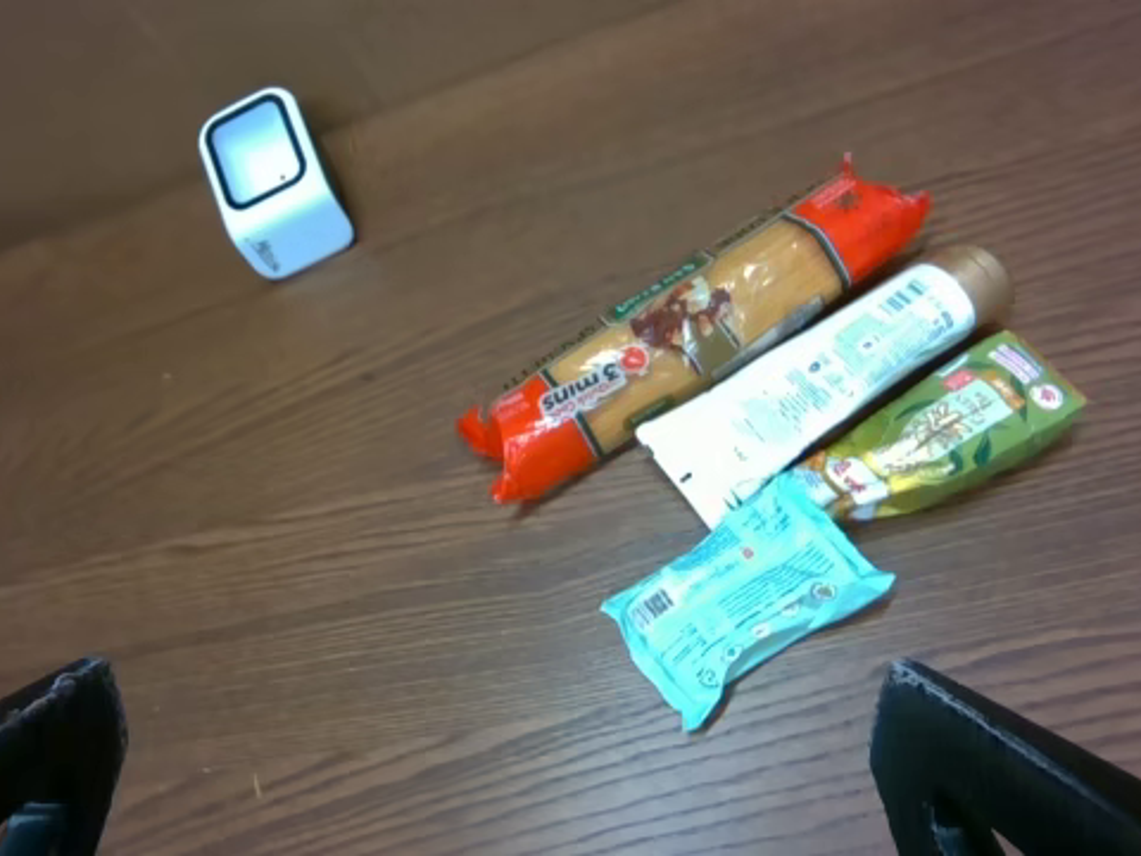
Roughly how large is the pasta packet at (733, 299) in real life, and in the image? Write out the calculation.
True size ≈ 28.5 cm
Edges: (497, 458), (896, 190)
Size in the image = √((896 - 497)² + (458 - 190)²) = 481 px
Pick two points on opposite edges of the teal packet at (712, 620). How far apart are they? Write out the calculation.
True size ≈ 12.4 cm
Edges: (643, 671), (838, 530)
Size in the image = √((838 - 643)² + (671 - 530)²) = 241 px
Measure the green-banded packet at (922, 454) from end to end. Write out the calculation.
True size ≈ 12.8 cm
Edges: (833, 515), (1049, 368)
Size in the image = √((1049 - 833)² + (515 - 368)²) = 261 px
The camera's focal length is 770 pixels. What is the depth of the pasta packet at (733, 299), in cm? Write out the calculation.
Distance = focal length × true size / size in the image = 770 × 28.5 / 481 = 45.6 cm
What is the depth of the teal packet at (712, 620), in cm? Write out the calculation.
Distance = focal length × true size / size in the image = 770 × 12.4 / 241 = 39.6 cm
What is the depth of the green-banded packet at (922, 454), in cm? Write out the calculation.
Distance = focal length × true size / size in the image = 770 × 12.8 / 261 = 37.8 cm
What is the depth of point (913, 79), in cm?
53.5
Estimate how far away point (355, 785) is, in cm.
44.7
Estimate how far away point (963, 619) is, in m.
0.384
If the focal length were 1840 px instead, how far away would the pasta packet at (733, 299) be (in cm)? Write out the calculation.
Distance = focal length × true size / size in the image = 1840 × 28.5 / 481 = 109.0 cm
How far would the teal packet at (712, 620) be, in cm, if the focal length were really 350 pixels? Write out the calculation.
Distance = focal length × true size / size in the image = 350 × 12.4 / 241 = 18.0 cm
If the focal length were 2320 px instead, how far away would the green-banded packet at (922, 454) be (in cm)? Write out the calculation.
Distance = focal length × true size / size in the image = 2320 × 12.8 / 261 = 113.8 cm
